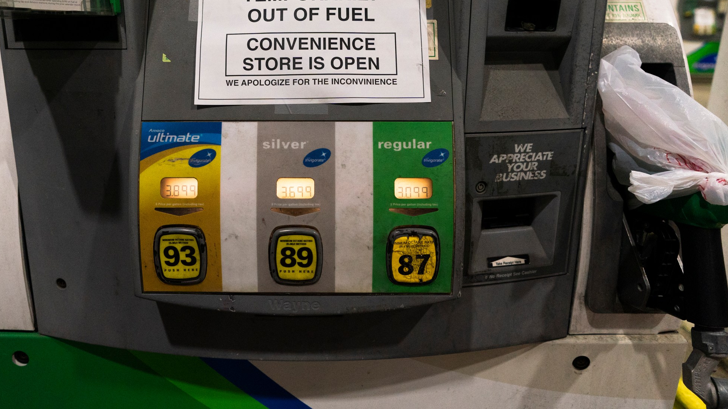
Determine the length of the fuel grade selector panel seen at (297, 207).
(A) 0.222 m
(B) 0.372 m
(B) 0.372 m
